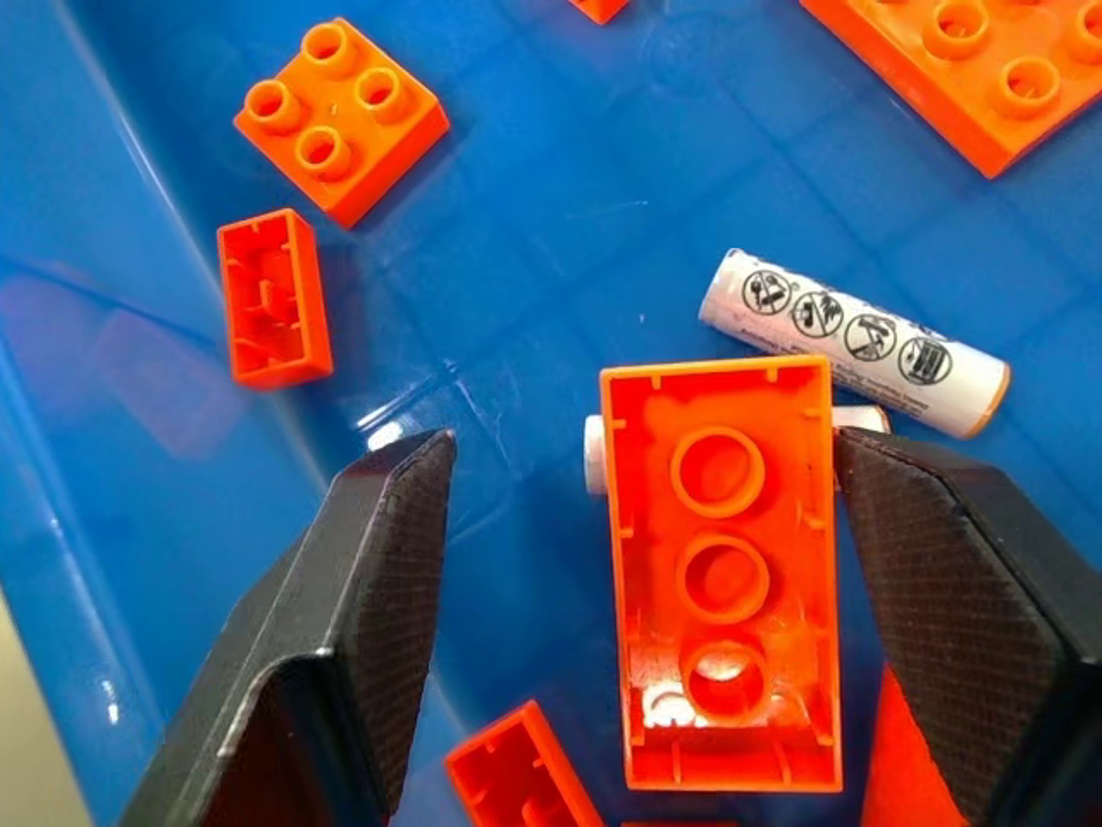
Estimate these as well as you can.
In reality, the upturned orange brick is 0.031 m wide.
Tip to tip, the upturned orange brick measures about 0.058 m.
